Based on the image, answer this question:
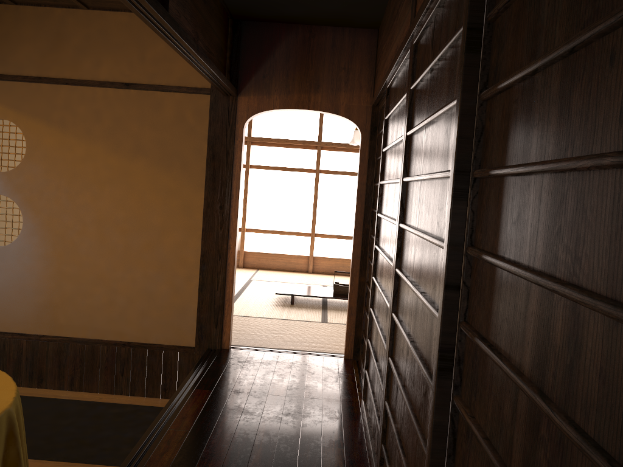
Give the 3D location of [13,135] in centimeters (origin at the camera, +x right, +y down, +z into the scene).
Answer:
(-301, -83, 543)

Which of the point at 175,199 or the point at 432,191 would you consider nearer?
the point at 432,191

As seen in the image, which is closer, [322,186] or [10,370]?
[10,370]

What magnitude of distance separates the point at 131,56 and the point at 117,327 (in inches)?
84.6

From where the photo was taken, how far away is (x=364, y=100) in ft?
13.7

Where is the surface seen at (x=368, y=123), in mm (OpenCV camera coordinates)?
(446, -731, 4186)

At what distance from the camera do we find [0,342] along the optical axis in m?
4.35

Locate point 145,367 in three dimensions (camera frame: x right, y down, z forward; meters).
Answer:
(-1.33, 1.20, 4.33)

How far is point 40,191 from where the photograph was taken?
4282 mm

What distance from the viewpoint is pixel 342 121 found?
1268 cm

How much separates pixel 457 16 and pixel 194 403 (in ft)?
8.63

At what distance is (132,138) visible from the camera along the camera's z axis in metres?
4.24

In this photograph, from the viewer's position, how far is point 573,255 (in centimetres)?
82

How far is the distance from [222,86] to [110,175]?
47.4 inches

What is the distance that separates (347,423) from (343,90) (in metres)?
2.43

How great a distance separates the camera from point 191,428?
9.50ft

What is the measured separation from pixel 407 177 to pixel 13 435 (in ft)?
6.86

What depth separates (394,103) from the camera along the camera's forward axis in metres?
2.93

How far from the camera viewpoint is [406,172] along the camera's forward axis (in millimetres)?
2274

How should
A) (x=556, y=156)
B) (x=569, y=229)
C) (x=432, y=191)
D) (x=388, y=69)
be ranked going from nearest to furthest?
(x=569, y=229), (x=556, y=156), (x=432, y=191), (x=388, y=69)

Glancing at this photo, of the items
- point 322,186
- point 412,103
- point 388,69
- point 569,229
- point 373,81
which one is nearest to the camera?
point 569,229

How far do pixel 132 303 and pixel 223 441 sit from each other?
188cm

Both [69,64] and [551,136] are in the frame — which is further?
[69,64]
